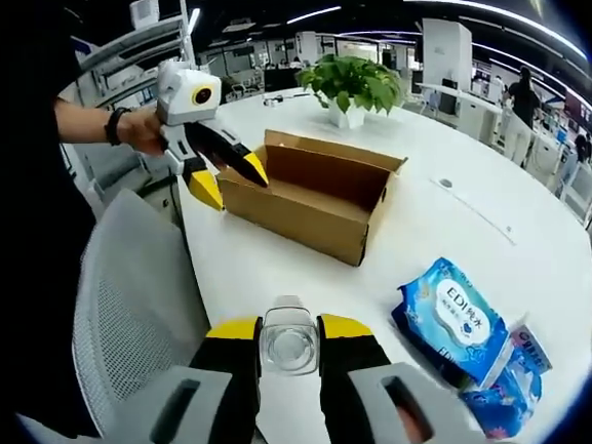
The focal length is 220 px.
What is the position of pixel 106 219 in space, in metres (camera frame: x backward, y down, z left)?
(-0.228, -0.003, 0.280)

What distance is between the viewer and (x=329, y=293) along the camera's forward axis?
0.288m

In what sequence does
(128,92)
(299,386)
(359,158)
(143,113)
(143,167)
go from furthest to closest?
1. (128,92)
2. (143,167)
3. (359,158)
4. (143,113)
5. (299,386)

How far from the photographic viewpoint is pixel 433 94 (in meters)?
2.989

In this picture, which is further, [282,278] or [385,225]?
[385,225]

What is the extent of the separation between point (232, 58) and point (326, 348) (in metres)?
6.366

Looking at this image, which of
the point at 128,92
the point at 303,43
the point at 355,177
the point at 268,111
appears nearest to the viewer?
the point at 355,177

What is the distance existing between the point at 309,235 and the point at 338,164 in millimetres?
158

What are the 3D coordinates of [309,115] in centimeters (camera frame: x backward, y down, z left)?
(-92.4, -49.9, -6.5)

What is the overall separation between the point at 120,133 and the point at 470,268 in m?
0.600

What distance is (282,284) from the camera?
0.307 m

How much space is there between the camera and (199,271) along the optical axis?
33.3 centimetres

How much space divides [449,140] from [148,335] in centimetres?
103.1

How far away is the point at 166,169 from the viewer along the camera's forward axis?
220.2cm

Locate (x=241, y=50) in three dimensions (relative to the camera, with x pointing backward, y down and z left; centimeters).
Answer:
(-428.9, -457.8, 140.4)

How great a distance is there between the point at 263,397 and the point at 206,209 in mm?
393

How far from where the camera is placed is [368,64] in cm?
56.4

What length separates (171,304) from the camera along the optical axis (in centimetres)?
26.8

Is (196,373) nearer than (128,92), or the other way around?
(196,373)

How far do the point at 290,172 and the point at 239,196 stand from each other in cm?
15.1

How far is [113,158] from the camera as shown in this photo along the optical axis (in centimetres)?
134.3

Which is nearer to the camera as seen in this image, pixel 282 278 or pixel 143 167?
pixel 282 278

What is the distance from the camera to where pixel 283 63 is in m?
4.806
